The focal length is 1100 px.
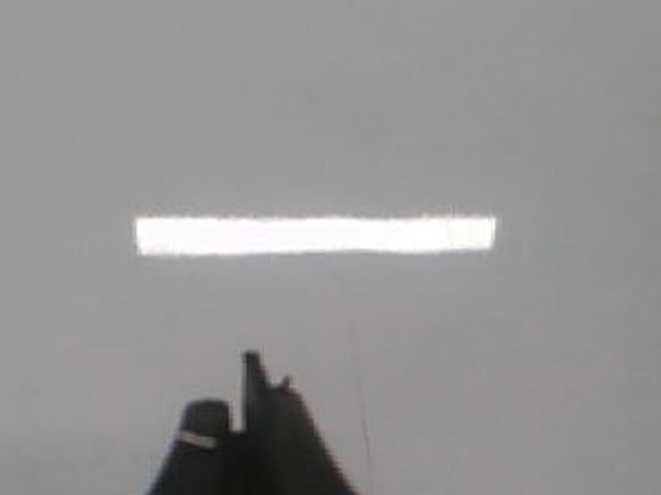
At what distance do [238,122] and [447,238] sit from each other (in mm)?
82

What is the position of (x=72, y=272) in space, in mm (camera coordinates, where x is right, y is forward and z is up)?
(-87, 369, -9)

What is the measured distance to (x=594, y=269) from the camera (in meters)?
0.386

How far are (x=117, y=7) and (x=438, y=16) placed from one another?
112 mm

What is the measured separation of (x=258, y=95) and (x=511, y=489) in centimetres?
15.6

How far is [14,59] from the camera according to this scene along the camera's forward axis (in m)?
0.373

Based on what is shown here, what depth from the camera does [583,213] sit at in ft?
1.270

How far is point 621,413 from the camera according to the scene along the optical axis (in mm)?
383

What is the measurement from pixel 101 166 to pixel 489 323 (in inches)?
5.59

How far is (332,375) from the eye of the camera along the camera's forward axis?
14.75 inches

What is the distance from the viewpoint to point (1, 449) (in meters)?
0.363

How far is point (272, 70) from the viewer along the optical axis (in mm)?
381

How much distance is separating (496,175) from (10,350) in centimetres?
17.6

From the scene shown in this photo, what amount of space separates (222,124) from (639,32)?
0.149 meters

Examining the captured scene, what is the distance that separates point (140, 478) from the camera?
366 millimetres

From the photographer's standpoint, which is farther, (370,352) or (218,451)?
(370,352)

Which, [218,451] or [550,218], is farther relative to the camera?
[550,218]

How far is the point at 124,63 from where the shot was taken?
0.376 m

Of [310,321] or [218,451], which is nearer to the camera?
[218,451]

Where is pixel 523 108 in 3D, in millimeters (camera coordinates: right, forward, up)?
(66, 388, 48)

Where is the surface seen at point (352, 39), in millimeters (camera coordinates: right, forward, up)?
(8, 384, 73)
